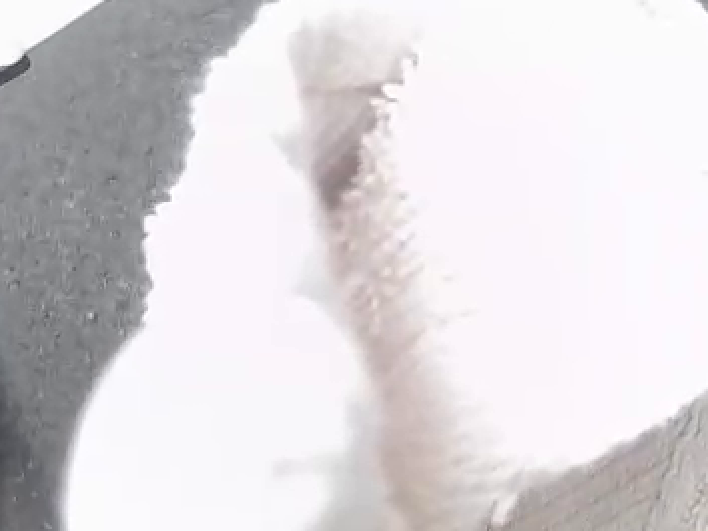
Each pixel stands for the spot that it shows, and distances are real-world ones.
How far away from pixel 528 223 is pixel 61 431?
0.176 metres

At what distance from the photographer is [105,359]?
0.305 m

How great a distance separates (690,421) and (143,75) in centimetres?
22.1

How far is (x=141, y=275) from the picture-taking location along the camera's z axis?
0.303 metres

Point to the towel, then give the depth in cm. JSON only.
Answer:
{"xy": [582, 207], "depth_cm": 18.6}

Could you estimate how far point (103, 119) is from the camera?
1.123ft

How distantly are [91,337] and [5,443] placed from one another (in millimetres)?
54

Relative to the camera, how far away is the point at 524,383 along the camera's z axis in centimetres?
18.0

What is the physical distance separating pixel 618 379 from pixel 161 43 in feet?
0.675

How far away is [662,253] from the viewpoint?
175 mm

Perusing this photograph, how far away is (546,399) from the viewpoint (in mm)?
177

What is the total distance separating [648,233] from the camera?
178mm

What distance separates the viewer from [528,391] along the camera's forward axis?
17.9cm

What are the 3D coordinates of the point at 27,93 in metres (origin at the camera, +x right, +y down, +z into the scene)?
(-0.120, -0.064, 0.390)

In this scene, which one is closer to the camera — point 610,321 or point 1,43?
point 610,321

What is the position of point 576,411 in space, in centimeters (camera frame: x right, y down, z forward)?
(3.6, 2.3, 17.4)

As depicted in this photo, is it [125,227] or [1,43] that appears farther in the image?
[125,227]
